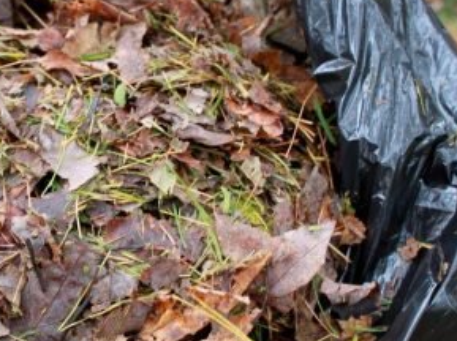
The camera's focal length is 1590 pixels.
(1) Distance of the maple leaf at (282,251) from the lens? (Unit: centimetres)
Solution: About 104.6 cm from the camera.
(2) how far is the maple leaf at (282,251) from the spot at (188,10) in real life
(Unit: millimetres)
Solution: About 226 mm, straight-line.
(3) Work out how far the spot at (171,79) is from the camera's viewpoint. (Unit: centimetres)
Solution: The depth is 113.2 cm.
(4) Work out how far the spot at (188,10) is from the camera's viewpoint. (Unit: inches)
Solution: I'd estimate 46.6 in.
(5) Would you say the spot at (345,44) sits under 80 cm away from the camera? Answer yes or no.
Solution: No
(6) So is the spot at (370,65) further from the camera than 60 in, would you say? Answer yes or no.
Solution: No
